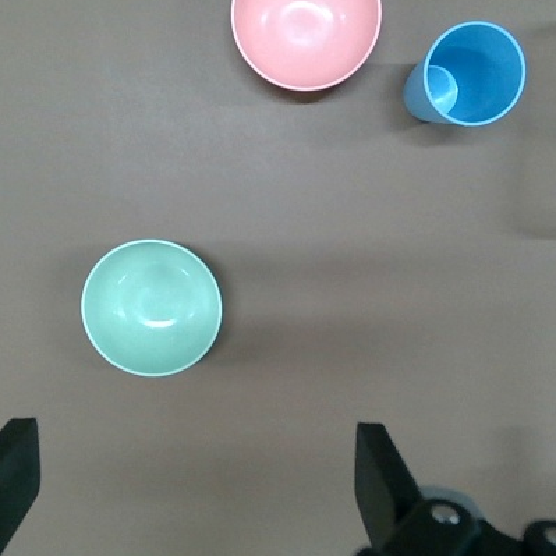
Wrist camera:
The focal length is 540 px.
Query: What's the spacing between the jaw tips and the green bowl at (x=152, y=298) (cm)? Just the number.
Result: 40.7
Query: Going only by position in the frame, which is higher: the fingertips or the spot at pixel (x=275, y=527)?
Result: the fingertips
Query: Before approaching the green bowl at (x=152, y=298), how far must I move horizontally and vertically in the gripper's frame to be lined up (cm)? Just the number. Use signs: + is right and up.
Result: -7.4, -5.0
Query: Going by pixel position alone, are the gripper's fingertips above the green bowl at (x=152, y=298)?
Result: no
